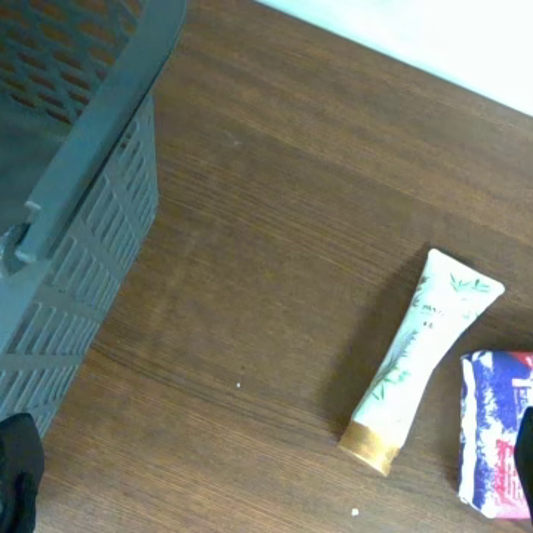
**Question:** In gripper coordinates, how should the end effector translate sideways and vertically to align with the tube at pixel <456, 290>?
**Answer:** right 6.5 inches, down 5.8 inches

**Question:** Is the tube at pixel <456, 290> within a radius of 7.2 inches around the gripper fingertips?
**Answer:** no

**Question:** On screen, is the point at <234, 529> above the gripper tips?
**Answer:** no

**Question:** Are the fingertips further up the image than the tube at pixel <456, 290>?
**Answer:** no

